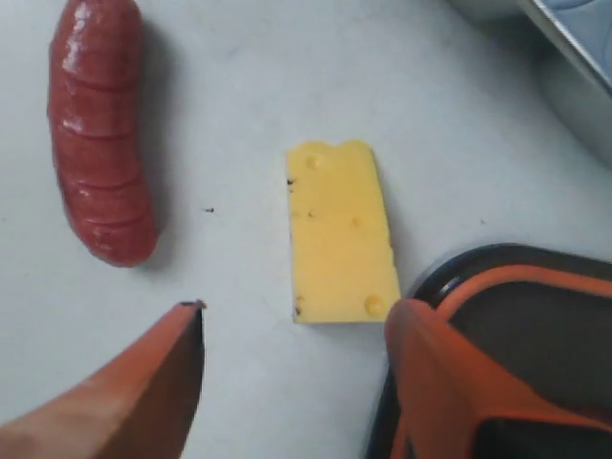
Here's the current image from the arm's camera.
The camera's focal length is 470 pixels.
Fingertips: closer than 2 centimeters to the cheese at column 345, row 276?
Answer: nope
